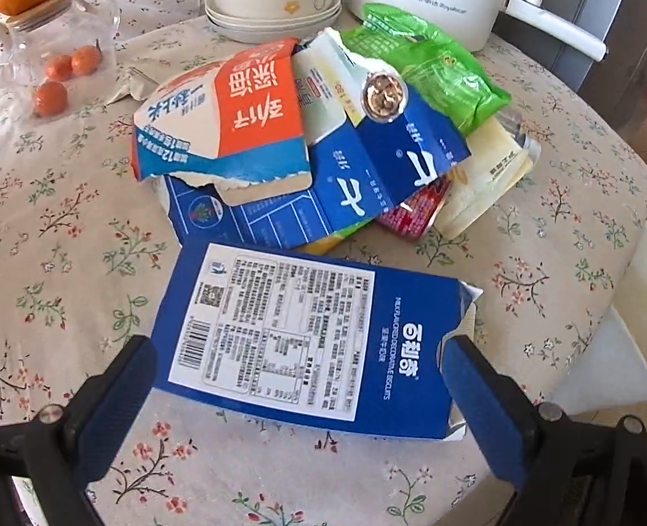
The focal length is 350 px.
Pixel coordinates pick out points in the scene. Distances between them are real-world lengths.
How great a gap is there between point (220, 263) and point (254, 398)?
0.073 metres

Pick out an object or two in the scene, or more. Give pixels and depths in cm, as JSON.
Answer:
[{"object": "green snack bag", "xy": [428, 61], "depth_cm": 19.7}, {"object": "flat blue biscuit box", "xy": [313, 339], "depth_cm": 16.8}, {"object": "red drink can", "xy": [412, 216], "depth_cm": 20.5}, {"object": "opened blue carton", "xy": [370, 174], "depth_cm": 19.9}, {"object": "yellow pouch", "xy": [489, 174], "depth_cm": 23.1}, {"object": "worktop", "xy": [257, 504], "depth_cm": 14.8}]

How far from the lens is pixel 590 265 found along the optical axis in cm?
24.2

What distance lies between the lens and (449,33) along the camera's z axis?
1.139 ft

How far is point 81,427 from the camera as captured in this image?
0.193 feet

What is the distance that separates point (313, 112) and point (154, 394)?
19.5 cm

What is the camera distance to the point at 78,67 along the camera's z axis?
0.292 m

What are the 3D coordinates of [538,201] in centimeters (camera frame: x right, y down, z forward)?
(19.7, -5.3, 27.1)

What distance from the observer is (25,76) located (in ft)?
0.732

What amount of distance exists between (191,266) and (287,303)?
0.056 metres

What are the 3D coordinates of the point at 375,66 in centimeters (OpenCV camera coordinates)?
(3.2, -11.3, 17.9)

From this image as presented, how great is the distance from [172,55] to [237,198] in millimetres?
264

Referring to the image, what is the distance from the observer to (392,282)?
0.604 feet

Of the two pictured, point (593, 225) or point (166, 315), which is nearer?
point (166, 315)

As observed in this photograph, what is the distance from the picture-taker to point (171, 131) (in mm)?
208

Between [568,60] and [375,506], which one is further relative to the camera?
[568,60]

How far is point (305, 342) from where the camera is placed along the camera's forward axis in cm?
16.8

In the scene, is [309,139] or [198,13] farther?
[198,13]
